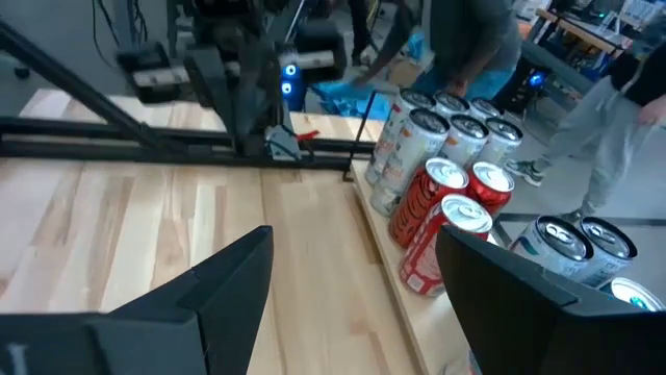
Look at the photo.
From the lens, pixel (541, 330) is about 62 millimetres away.
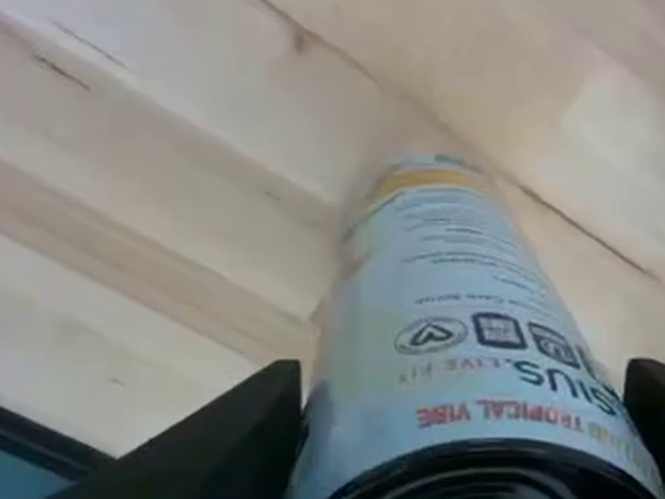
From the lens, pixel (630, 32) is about 192 millimetres away.
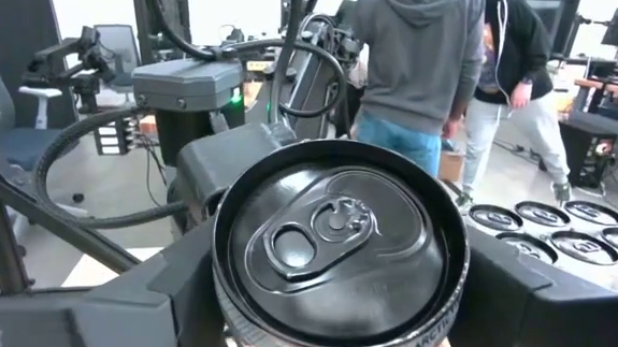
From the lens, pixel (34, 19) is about 2654 millimetres away.
